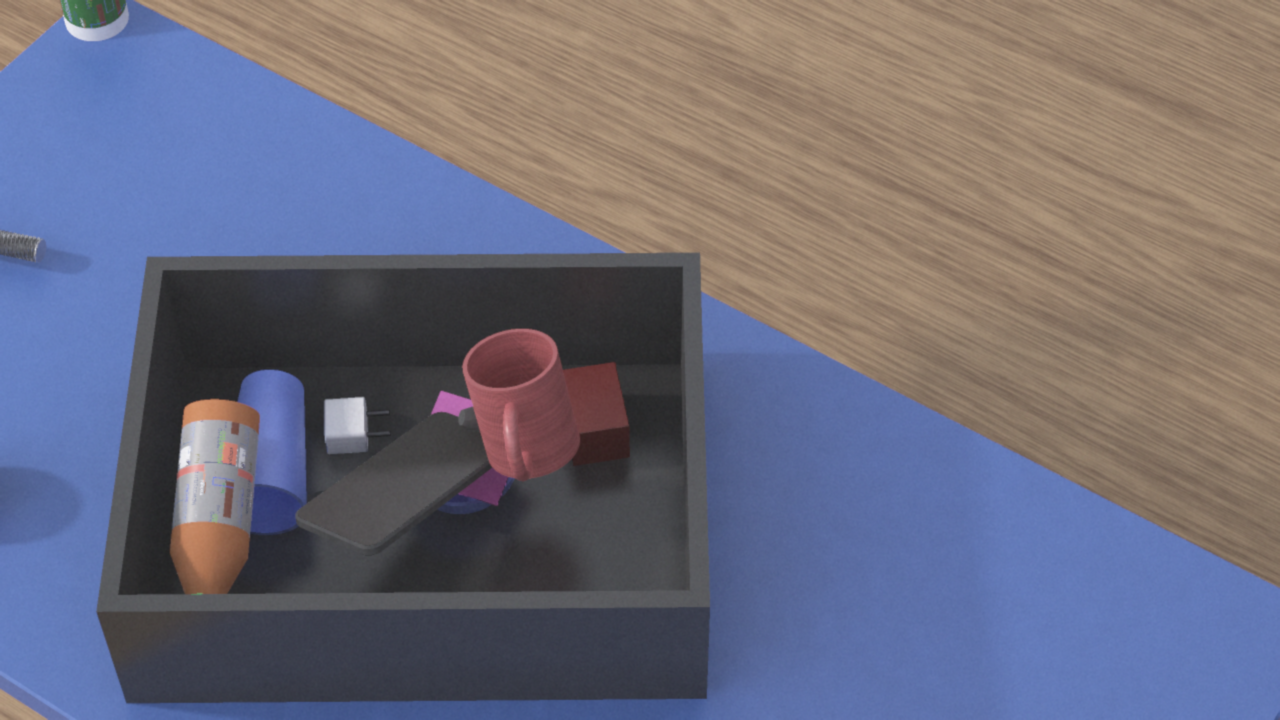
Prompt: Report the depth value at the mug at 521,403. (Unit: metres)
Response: 1.71 meters

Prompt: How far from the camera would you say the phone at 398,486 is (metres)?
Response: 1.75 meters

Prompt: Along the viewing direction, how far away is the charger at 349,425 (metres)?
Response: 1.86 meters

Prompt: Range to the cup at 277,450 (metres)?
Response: 1.80 meters

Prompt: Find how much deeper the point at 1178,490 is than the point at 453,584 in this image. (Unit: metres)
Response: 0.87 meters

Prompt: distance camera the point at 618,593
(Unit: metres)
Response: 1.66 meters

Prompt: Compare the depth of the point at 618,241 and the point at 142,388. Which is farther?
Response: the point at 618,241

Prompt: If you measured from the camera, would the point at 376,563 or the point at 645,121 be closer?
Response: the point at 376,563

